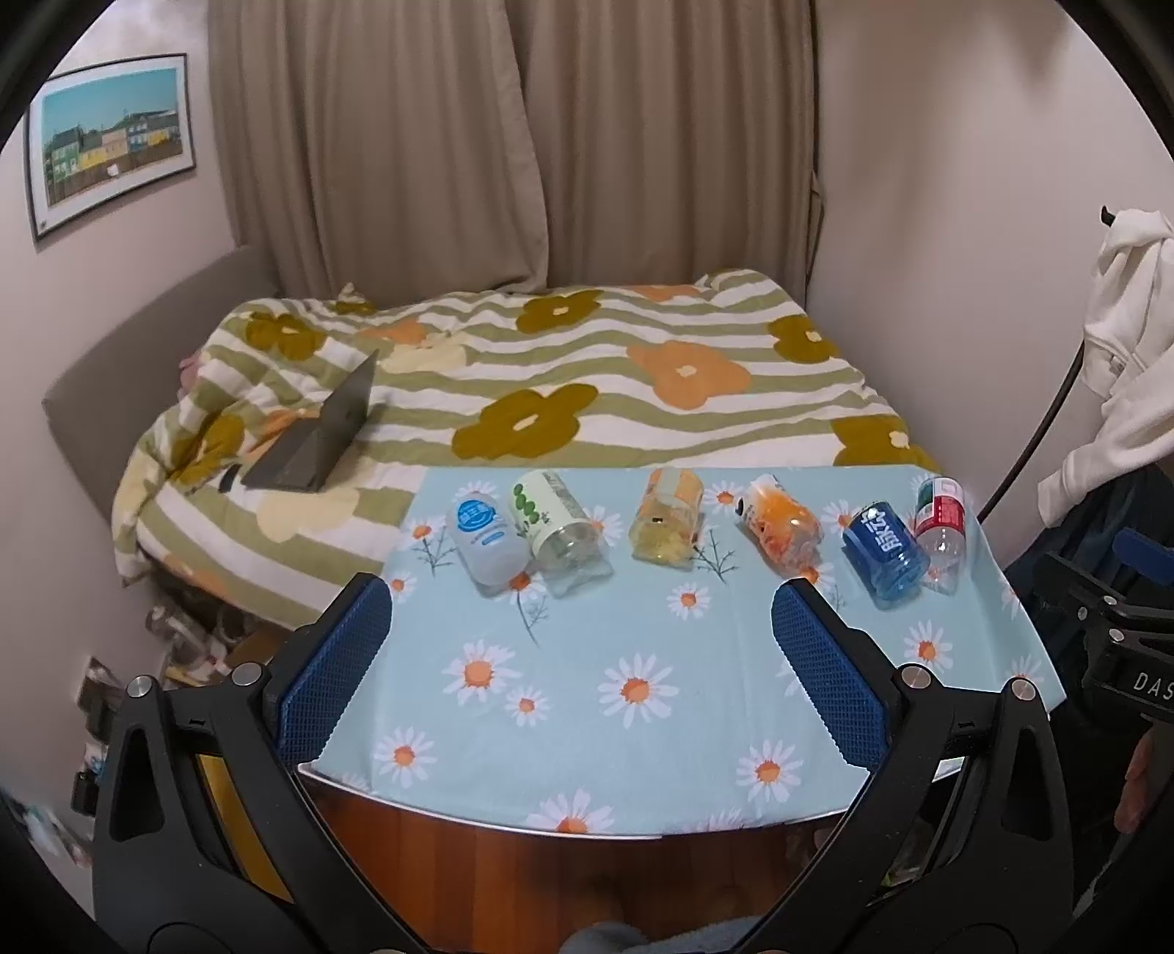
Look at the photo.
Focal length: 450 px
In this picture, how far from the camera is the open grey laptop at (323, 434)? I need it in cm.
74.2 cm
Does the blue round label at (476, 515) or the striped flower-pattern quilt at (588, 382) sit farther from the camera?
The striped flower-pattern quilt
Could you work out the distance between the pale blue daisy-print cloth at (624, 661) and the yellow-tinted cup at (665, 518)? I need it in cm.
13.1 cm
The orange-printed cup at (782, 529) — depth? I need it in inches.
15.1 in
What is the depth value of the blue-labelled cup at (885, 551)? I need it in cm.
34.8 cm
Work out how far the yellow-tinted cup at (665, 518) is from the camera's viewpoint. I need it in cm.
39.5 cm
